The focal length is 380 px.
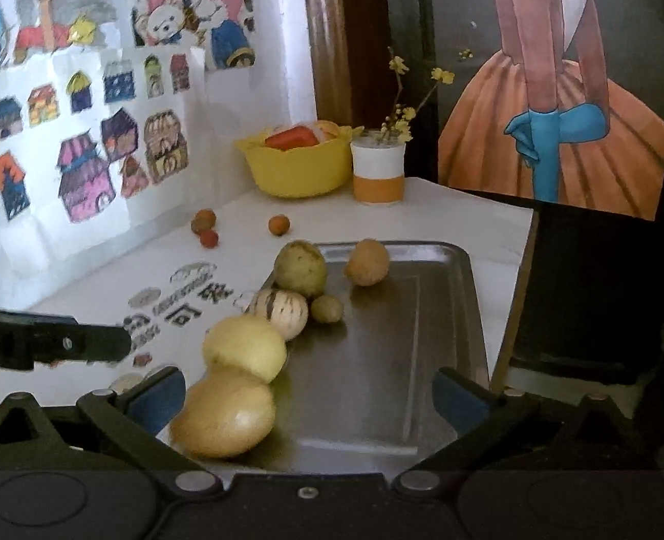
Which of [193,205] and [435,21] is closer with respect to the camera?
[193,205]

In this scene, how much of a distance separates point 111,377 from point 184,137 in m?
0.40

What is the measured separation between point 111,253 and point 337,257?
319 millimetres

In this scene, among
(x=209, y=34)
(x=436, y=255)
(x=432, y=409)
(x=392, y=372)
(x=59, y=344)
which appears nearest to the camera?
(x=59, y=344)

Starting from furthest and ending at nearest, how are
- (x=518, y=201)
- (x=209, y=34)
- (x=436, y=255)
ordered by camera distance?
(x=518, y=201) > (x=209, y=34) > (x=436, y=255)

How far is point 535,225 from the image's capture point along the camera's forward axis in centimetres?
50.2

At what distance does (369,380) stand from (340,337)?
2.25 inches

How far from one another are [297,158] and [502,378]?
0.42m

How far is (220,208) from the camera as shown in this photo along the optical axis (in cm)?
62.8

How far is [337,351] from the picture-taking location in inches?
12.00

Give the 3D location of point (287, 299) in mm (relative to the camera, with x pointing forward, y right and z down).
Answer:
(305, -35, 24)

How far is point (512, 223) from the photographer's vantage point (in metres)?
0.51

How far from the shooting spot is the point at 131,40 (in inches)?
16.27

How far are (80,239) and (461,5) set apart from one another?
0.86m

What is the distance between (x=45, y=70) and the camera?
1.040 ft

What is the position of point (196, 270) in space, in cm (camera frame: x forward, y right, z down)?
(44.6, -16.4, 0.0)

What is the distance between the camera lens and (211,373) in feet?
0.78

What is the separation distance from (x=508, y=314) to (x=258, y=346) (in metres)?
0.23

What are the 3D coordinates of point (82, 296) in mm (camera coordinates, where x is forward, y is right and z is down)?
(402, -308, 31)

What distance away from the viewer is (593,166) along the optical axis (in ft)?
2.36

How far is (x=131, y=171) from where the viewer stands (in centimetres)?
46.4

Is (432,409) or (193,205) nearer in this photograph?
(432,409)

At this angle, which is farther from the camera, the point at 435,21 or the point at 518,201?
the point at 518,201
